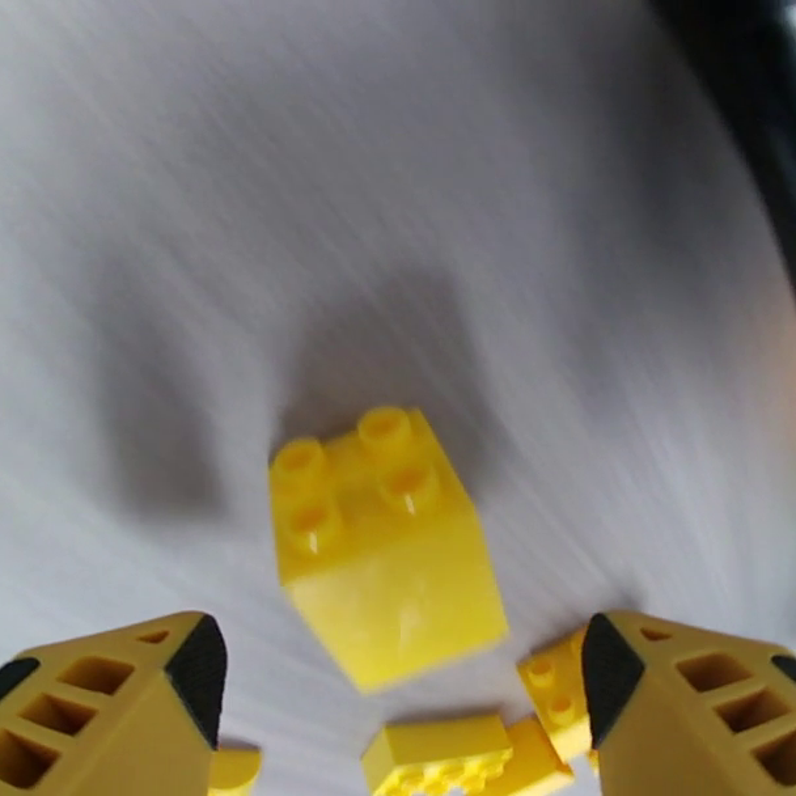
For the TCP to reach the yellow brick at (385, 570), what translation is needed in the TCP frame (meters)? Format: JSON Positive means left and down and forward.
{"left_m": 0.002, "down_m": -0.022, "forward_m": 0.002}
